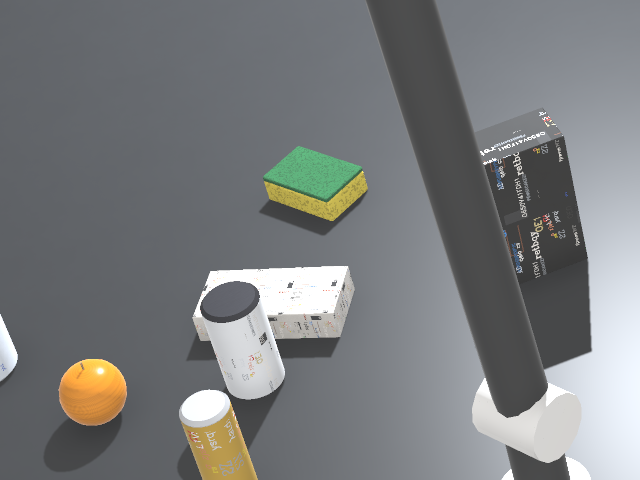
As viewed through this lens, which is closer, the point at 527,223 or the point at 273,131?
the point at 527,223

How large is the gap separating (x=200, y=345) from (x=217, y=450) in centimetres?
30.2

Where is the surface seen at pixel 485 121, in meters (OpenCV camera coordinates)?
(0.205, -0.147, 2.557)

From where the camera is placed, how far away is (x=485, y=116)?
8.418 ft

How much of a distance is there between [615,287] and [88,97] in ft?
2.906

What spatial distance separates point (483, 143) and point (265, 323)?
0.305 metres

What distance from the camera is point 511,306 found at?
71.85 inches

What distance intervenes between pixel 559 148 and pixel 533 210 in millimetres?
79

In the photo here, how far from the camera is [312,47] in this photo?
2784 millimetres

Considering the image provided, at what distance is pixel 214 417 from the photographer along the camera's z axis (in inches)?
80.30

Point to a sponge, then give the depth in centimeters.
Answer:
(315, 183), 247.7 centimeters

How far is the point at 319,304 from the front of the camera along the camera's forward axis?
2.294 metres

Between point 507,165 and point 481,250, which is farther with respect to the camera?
point 507,165

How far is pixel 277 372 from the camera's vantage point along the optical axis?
224.4 cm

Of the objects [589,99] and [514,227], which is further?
[589,99]

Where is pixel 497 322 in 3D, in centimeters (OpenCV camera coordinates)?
(15.8, 7.3, 182.9)

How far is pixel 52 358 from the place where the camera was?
2389 mm

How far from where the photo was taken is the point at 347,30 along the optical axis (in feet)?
9.178
